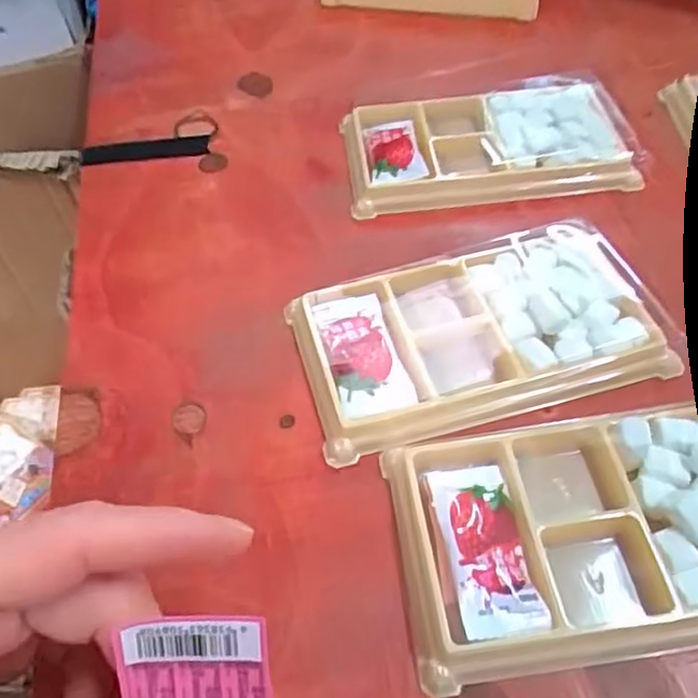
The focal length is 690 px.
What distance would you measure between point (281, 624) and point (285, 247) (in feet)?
0.537

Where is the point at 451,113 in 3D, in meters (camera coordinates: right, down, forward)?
(0.056, -0.127, 0.373)

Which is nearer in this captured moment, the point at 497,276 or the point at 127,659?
the point at 127,659

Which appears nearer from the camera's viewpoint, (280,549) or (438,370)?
(280,549)

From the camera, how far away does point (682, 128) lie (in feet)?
1.216

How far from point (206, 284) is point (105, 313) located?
0.046 m

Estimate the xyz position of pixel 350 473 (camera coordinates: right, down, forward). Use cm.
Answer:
(0.1, 4.4, 24.5)

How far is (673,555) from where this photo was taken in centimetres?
21.0

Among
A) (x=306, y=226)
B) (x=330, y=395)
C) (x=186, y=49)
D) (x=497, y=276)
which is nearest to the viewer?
(x=330, y=395)

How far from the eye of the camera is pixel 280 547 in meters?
0.236

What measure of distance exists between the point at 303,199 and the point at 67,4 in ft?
3.727

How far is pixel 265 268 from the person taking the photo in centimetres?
30.7

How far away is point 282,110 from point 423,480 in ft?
0.800

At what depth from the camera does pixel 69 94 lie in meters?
1.138

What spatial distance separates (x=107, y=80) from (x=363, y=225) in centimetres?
23.0

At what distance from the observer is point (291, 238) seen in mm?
319

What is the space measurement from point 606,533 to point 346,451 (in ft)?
0.290

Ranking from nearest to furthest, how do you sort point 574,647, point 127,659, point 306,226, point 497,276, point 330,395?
point 127,659
point 574,647
point 330,395
point 497,276
point 306,226

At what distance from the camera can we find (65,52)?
3.998ft

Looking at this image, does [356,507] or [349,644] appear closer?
[349,644]

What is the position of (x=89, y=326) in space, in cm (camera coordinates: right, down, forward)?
(-11.2, -1.0, 29.8)

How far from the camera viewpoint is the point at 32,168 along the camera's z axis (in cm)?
47.3

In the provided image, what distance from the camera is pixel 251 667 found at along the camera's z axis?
0.169m
